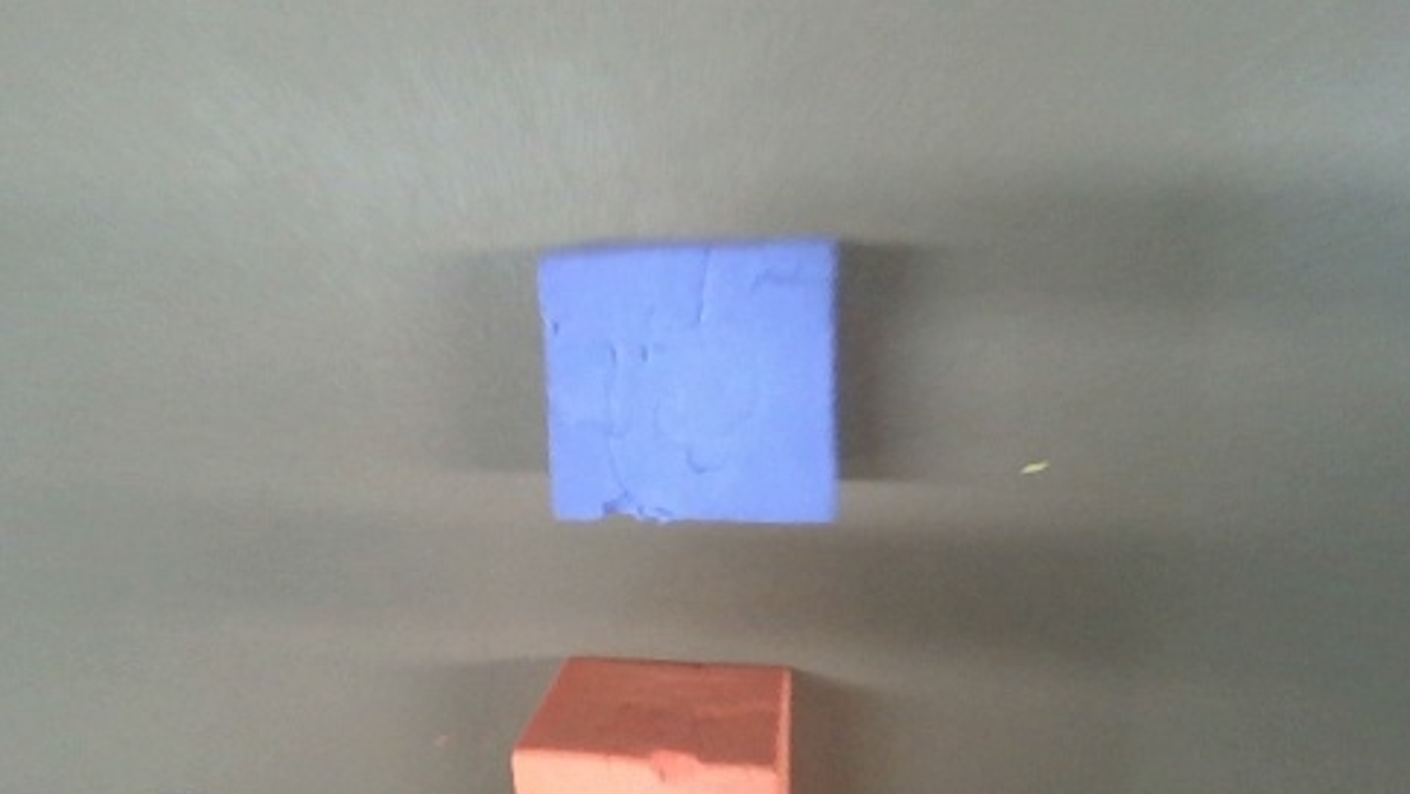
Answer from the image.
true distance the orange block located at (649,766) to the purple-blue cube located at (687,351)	0.10 m
